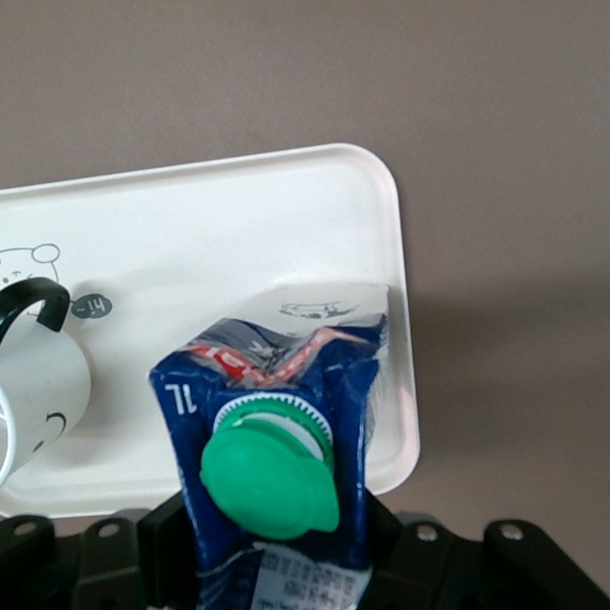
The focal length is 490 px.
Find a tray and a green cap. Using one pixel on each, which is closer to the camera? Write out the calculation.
Tray: pixel (156, 250), depth ≈ 31.2 cm
Green cap: pixel (267, 482), depth ≈ 10.0 cm
Comparison: 10.0 < 31.2
Closer to the camera: green cap
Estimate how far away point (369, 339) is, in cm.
11.6
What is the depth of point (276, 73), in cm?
29.2
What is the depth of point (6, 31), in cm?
30.0
